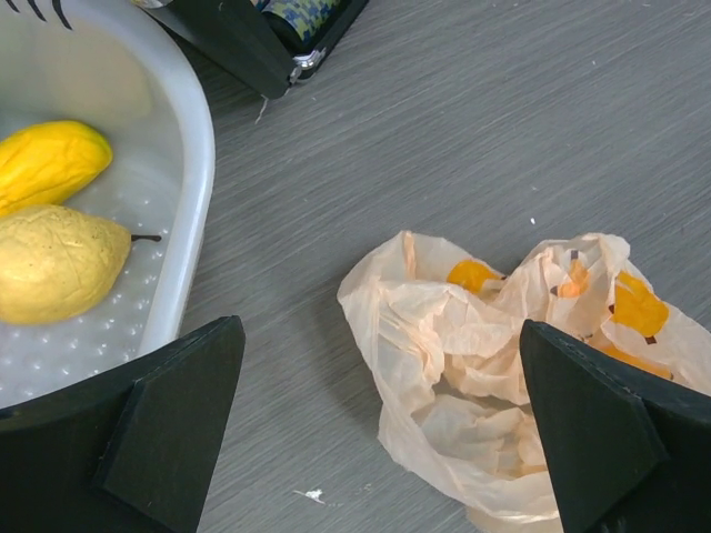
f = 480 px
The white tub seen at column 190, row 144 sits 22.6 centimetres from the camera.
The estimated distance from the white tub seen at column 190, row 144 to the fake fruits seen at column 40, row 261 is 12.1 centimetres.
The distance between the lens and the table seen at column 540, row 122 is 41.7 centimetres.
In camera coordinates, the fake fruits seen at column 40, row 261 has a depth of 27.4 centimetres.
